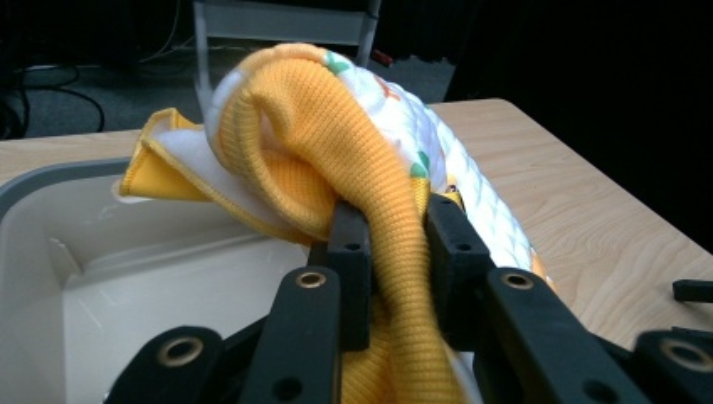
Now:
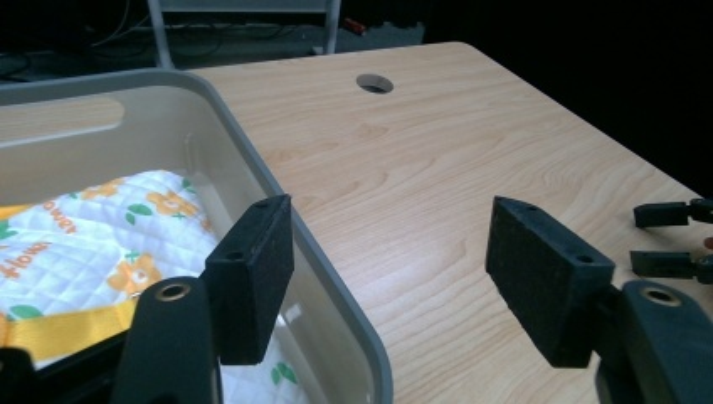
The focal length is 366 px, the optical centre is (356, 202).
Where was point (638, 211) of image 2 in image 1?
[677, 285]
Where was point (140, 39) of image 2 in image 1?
[182, 58]
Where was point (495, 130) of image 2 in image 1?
[538, 192]
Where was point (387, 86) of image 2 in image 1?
hidden
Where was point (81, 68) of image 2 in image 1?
[125, 83]
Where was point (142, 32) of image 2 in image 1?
[184, 52]
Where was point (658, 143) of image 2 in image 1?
[684, 203]
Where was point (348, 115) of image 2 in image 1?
hidden
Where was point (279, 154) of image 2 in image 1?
hidden
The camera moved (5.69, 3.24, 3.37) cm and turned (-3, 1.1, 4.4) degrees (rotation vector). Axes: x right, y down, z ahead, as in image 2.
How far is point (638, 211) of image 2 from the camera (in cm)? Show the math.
In image 1: (677, 285)
Lens distortion: small
With the camera's turn undone = (677, 285) rotated by (3, -1.1, -4.4) degrees = (667, 240)
Disparity in x = 667 - 638 = 29 px
Pixels from centre = 667 - 356 = 311 px
Depth = (focal length · move right - pixels from centre · move ahead) / disparity = (366 · 5.69 - 311 · 3.37) / 29 = (2082.54 - 1048.07) / 29 = 1034.47 / 29 = 35.7 cm
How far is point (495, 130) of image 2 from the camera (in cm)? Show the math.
In image 1: (538, 192)
Lens distortion: small
With the camera's turn undone = (538, 192) rotated by (3, -1.1, -4.4) degrees = (528, 159)
Disparity in x = 528 - 495 = 33 px
Pixels from centre = 528 - 356 = 172 px
Depth = (focal length · move right - pixels from centre · move ahead) / disparity = (366 · 5.69 - 172 · 3.37) / 33 = (2082.54 - 579.64) / 33 = 1502.9 / 33 = 45.5 cm
